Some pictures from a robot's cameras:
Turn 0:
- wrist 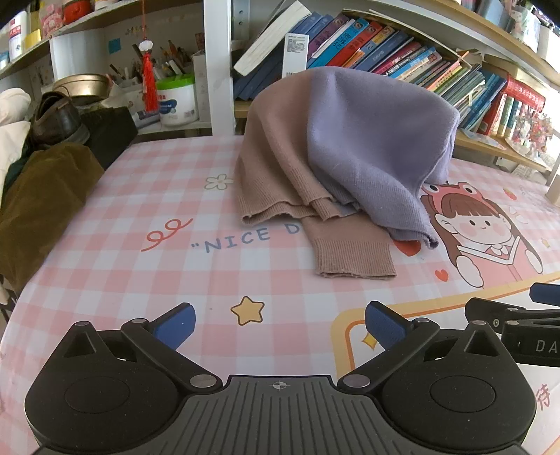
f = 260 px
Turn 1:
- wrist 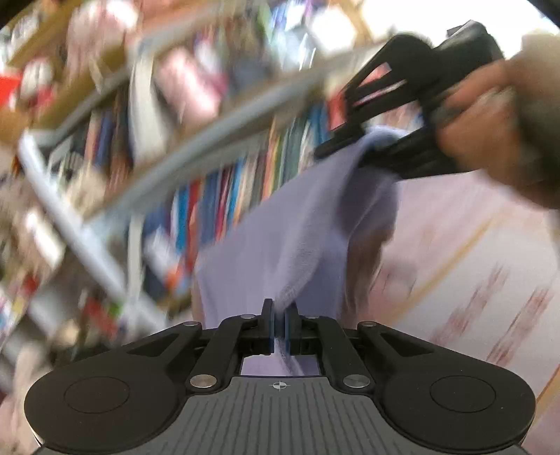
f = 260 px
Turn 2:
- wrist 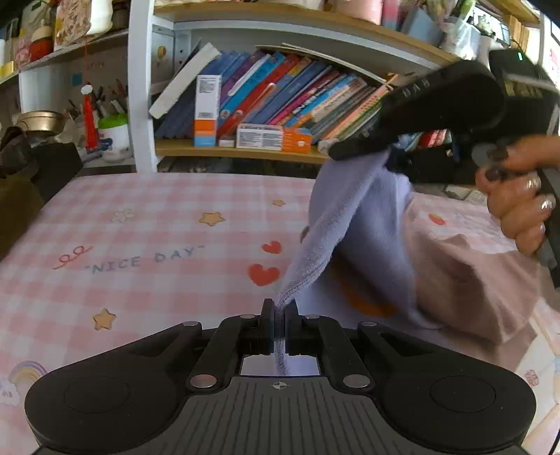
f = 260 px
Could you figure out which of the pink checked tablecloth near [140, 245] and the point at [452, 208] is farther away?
The point at [452, 208].
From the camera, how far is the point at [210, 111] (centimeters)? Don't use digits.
Forty-two centimetres.
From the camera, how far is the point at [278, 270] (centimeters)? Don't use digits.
Twenty-eight centimetres.
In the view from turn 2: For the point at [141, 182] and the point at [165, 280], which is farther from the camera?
The point at [141, 182].
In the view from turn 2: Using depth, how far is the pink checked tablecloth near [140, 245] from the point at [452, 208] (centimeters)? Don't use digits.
Fifty-eight centimetres.
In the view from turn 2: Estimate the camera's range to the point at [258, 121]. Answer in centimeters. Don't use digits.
Forty-nine centimetres.
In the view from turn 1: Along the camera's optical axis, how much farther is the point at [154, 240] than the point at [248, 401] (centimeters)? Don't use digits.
Forty-six centimetres.
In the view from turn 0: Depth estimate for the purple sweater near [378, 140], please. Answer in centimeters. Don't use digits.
Twenty-seven centimetres.
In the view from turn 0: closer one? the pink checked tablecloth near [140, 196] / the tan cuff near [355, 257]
The tan cuff.
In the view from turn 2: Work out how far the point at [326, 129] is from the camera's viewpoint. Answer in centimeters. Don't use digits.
Fifty-one centimetres.
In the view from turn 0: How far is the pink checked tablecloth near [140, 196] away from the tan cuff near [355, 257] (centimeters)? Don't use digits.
Twenty-six centimetres.
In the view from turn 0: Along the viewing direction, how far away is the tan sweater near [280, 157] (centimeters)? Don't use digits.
Twenty-six centimetres.
